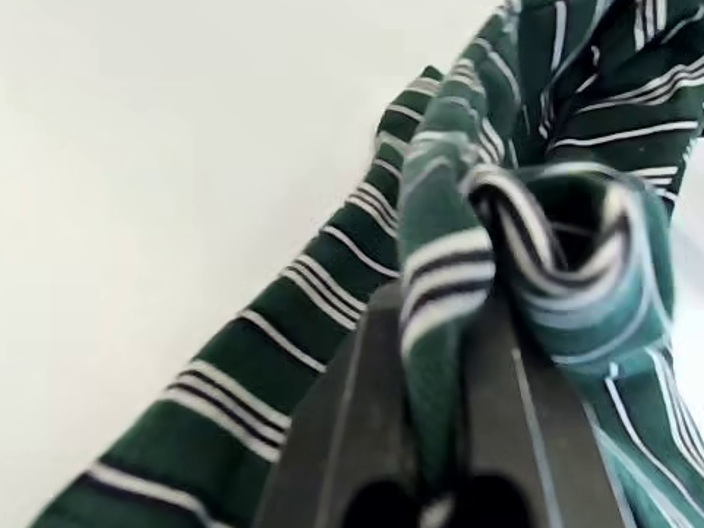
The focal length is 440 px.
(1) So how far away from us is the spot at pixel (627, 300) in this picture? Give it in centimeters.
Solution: 5.9
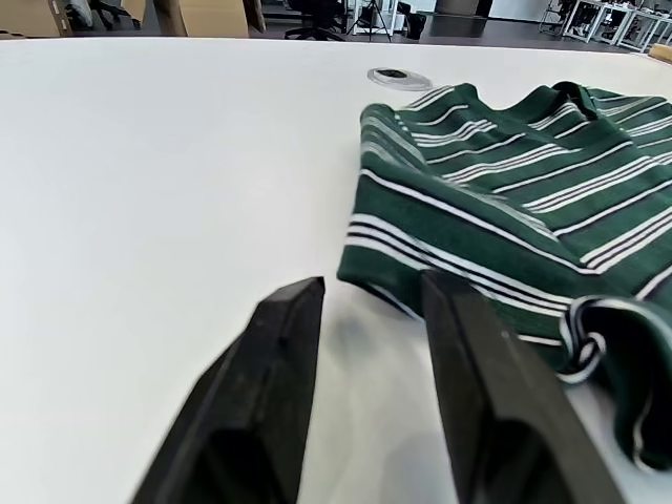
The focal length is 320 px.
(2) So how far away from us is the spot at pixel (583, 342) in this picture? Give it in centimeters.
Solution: 10.3
